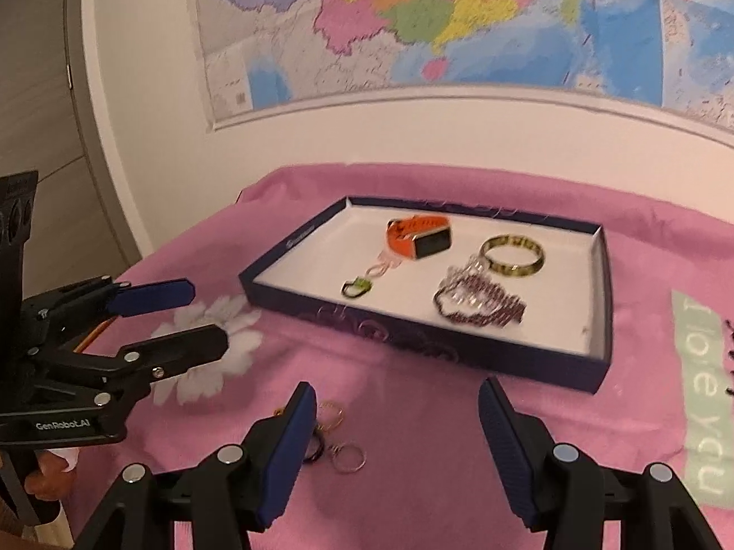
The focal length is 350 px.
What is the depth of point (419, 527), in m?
0.141
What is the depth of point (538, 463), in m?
0.073
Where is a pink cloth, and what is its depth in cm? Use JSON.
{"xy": [414, 548], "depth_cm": 13.2}
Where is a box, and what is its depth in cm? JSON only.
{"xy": [569, 335], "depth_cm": 22.7}
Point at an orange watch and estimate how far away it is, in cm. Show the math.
Location: (416, 237)
Opposite edges: (387, 243), (450, 230)
Size in pixels = sqrt((450 - 387)^2 + (243 - 230)^2) = 64 px
Actual size: about 6.3 cm
Distance from the camera = focal length * actual size / size in pixels = 350 * 6.3 / 64 = 34.5 cm
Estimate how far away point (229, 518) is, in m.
0.053
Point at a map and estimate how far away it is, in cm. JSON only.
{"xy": [310, 41], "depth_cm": 39.9}
